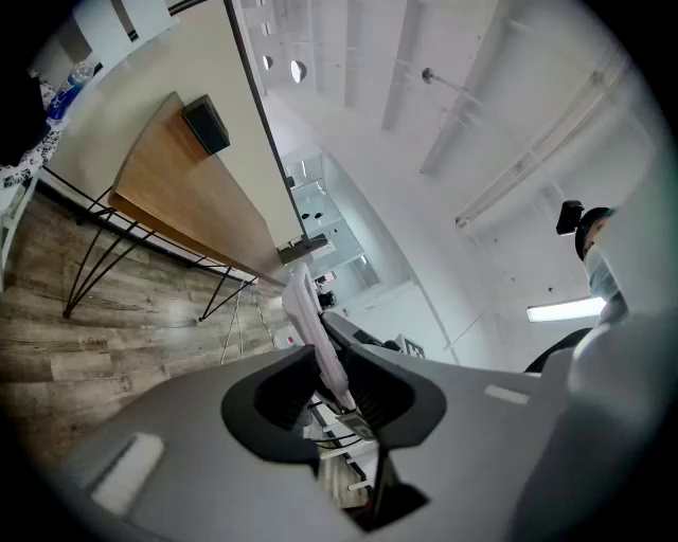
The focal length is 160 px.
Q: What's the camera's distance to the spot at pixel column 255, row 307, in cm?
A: 202.0 cm
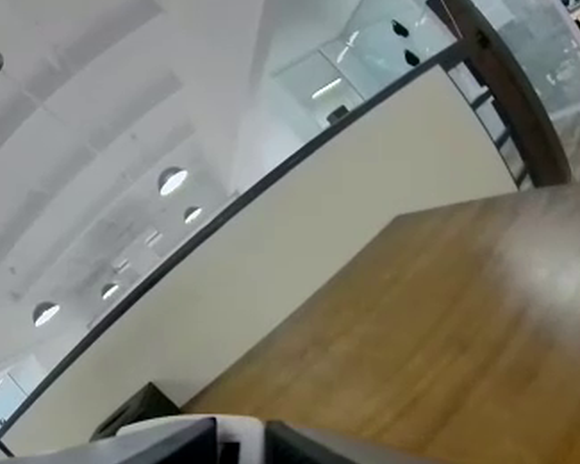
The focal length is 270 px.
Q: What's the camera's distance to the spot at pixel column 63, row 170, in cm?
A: 302.8 cm
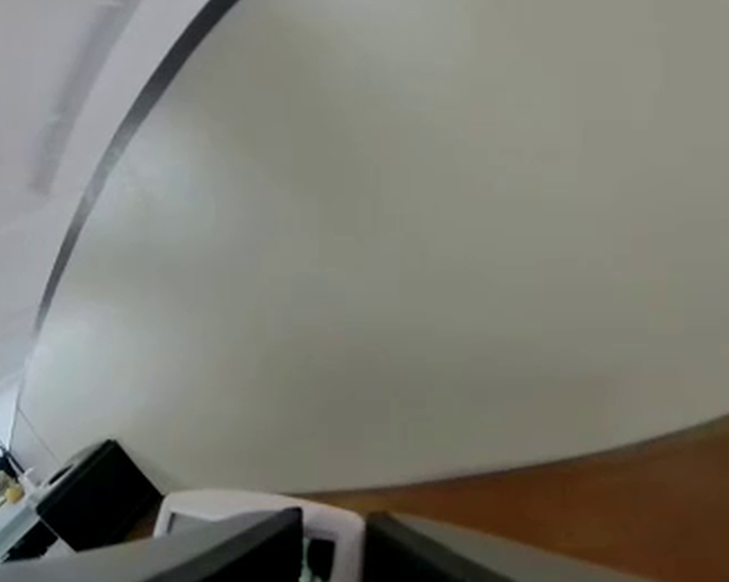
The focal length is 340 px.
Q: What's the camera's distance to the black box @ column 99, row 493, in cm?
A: 27.1 cm
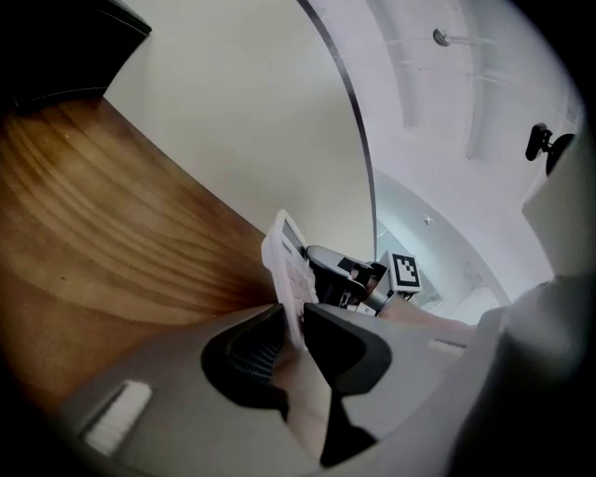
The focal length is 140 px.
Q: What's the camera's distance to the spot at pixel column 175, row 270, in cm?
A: 9.2 cm
